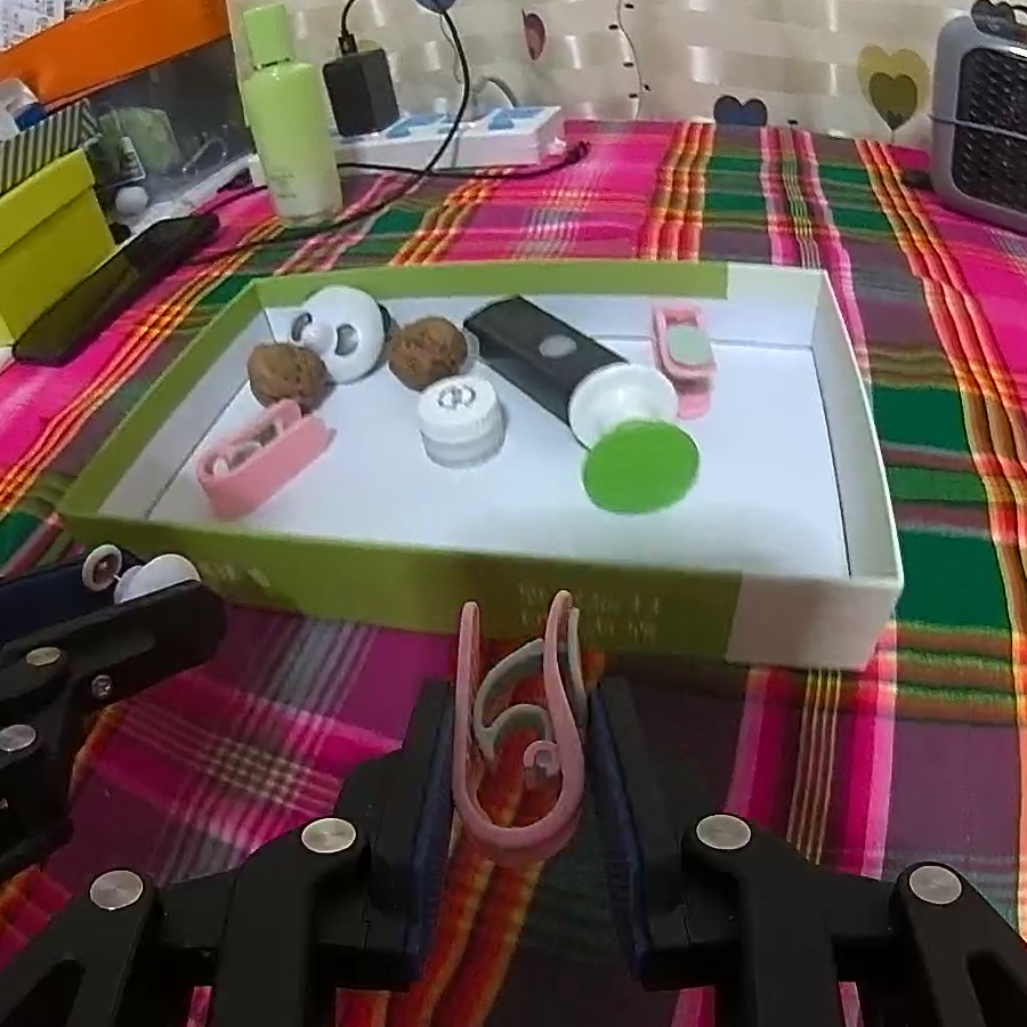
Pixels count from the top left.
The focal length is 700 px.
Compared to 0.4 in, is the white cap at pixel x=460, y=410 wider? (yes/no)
Yes
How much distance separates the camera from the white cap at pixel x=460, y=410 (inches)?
Looks like 8.7 in.
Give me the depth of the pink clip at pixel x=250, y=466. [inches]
It's 8.7 in away.
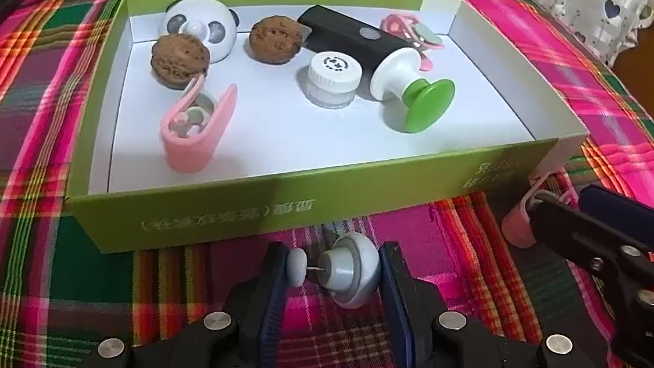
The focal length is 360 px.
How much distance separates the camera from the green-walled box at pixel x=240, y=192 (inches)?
Looks like 4.1 in.
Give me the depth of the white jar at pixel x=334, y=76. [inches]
It's 6.7 in away.
